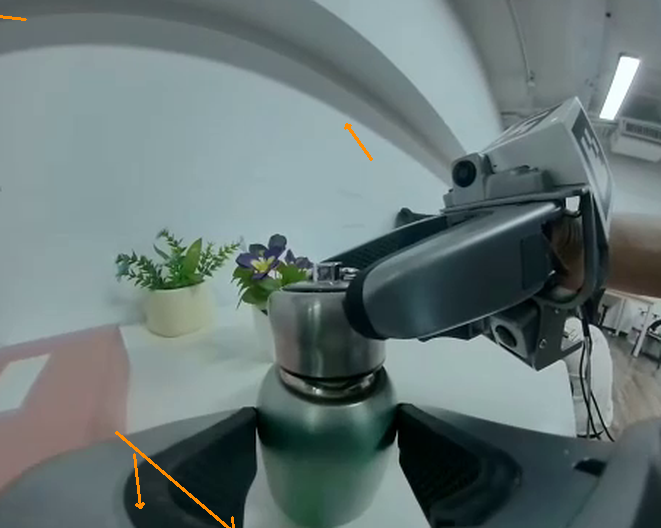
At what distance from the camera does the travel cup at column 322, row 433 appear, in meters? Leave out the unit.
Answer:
0.063
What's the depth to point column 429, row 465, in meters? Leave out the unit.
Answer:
0.053
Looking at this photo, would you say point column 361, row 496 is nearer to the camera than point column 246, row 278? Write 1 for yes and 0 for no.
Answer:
1
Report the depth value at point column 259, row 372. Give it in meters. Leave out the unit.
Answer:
0.242
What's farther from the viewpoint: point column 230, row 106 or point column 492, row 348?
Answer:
point column 230, row 106
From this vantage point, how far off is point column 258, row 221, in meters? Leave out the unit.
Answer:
0.523
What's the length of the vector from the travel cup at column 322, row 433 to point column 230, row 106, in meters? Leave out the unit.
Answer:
0.602
